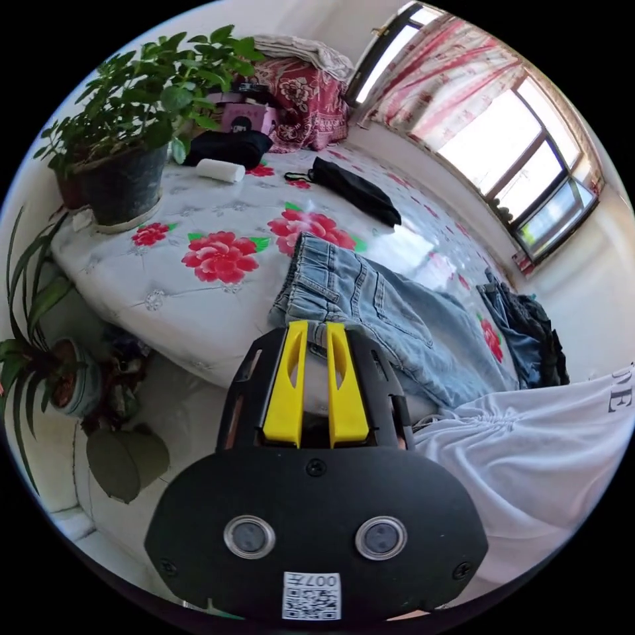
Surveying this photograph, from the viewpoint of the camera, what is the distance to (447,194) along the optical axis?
3.944ft

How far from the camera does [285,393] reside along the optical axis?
74mm

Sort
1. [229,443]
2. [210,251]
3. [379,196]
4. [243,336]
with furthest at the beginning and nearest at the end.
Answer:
1. [379,196]
2. [210,251]
3. [243,336]
4. [229,443]

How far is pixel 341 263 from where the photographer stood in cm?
27.4

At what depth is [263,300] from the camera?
24.2 cm

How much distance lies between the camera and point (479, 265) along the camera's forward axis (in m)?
0.905

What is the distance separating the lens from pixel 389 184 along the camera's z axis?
89.1 centimetres

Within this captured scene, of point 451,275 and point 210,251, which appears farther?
point 451,275

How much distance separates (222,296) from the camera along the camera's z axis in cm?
22.3

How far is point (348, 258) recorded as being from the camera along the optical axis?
0.925ft

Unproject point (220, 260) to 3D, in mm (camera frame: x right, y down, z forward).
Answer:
(-144, -85, 249)

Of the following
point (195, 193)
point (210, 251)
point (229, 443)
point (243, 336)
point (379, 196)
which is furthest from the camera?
point (379, 196)

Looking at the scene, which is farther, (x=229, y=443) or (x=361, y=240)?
(x=361, y=240)

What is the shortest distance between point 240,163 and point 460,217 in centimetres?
189.4

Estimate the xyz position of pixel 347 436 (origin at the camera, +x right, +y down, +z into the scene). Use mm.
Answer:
(11, 43, 59)

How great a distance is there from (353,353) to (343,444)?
46 millimetres

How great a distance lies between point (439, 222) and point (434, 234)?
1.045ft

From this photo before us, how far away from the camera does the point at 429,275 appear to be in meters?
0.487

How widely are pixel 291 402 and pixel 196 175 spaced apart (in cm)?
57.3

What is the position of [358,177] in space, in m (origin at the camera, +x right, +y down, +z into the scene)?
(0.160, -0.557, 0.608)

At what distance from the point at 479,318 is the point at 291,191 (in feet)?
2.438

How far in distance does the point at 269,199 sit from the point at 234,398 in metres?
0.431

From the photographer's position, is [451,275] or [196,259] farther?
[451,275]
